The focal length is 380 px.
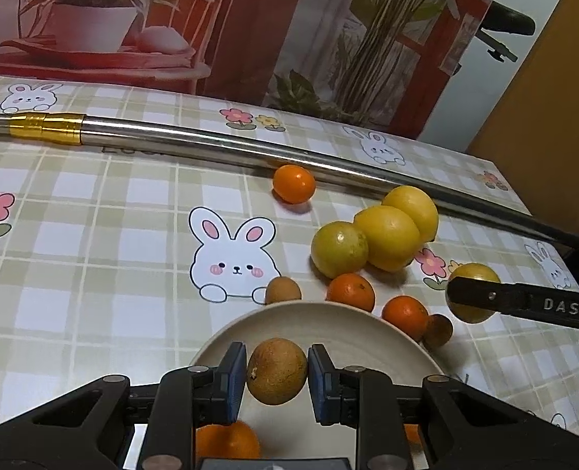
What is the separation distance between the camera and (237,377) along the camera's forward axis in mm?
115

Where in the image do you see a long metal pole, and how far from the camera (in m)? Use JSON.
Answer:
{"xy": [200, 137], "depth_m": 0.354}

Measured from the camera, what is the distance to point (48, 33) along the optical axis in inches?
18.63

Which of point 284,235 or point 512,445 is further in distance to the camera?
point 284,235

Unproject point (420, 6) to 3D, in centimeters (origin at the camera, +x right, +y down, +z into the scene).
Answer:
(25.4, -44.2, 61.8)

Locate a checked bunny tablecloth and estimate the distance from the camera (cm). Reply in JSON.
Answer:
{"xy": [26, 273], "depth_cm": 22.2}

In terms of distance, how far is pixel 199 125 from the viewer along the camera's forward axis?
41.8 centimetres

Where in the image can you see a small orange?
[228,441]

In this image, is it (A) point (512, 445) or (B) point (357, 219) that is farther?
(B) point (357, 219)

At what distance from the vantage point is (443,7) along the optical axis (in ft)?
2.056

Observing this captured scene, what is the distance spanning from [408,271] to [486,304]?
13.2 cm

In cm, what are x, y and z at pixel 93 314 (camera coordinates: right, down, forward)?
(-12.6, 5.0, 22.2)

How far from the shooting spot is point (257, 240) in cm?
32.0

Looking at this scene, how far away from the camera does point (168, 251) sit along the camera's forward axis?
0.919ft

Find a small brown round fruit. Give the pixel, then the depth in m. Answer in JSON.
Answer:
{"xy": [277, 372], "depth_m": 0.139}

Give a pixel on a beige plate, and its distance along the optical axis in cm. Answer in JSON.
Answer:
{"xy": [385, 340], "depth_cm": 26.8}

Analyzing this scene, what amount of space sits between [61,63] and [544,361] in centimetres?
80.9

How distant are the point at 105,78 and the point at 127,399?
2.102 feet

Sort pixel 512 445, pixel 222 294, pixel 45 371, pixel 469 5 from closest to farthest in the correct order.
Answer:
pixel 512 445 → pixel 45 371 → pixel 222 294 → pixel 469 5

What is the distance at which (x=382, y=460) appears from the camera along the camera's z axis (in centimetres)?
6.0

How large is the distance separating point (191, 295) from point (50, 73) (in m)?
0.537

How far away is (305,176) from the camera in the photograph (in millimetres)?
356
